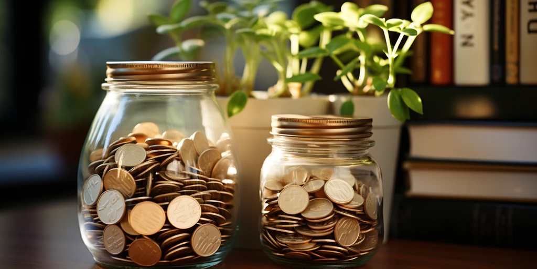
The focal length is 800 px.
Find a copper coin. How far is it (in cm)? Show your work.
Position in the image: (147, 218)
Edge pixels: (129, 221), (164, 214)
Apparent span = sqrt((164 - 129)^2 + (221 - 214)^2) = 36 px
Physical span: about 2.2 cm
Distance = focal length * physical span / apparent span = 800 * 2.2 / 36 = 48.9 cm
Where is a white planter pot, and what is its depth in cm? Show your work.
Position in the image: (259, 150)
Edge pixels: (235, 246), (276, 98)
Apparent span = sqrt((276 - 235)^2 + (246 - 98)^2) = 154 px
Physical span: about 11.0 cm
Distance = focal length * physical span / apparent span = 800 * 11.0 / 154 = 57.1 cm
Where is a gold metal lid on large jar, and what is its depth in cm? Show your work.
Position in the image: (159, 70)
Edge pixels: (107, 70), (213, 70)
Apparent span = 213 - 107 = 106 px
Physical span: about 6.7 cm
Distance = focal length * physical span / apparent span = 800 * 6.7 / 106 = 50.6 cm
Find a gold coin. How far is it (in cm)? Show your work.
Position in the image: (292, 238)
Edge pixels: (276, 237), (311, 239)
Apparent span = sqrt((311 - 276)^2 + (239 - 237)^2) = 35 px
Physical span: about 2.2 cm
Distance = focal length * physical span / apparent span = 800 * 2.2 / 35 = 50.3 cm
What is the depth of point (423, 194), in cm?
60.4
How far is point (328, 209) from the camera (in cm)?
48.5
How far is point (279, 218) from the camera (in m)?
0.500
